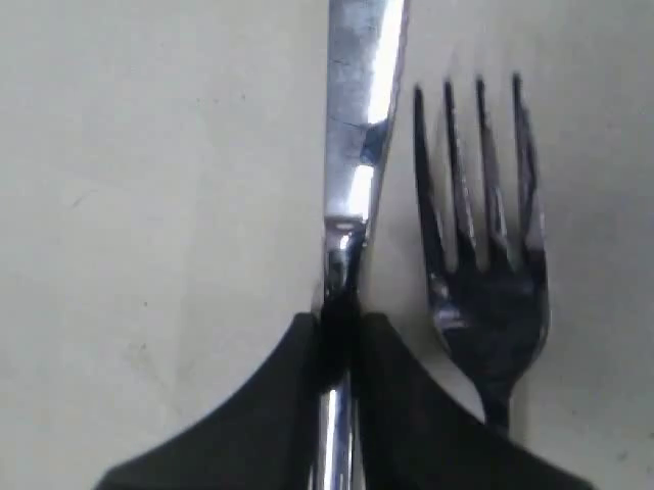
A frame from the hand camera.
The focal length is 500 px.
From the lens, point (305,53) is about 11.5 centimeters away.
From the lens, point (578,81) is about 10.0 centimeters away.
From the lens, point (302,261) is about 12.6 centimeters away.
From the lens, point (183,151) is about 13.0 centimeters away.
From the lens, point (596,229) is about 10.4 centimeters away.
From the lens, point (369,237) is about 12.1 centimeters away.
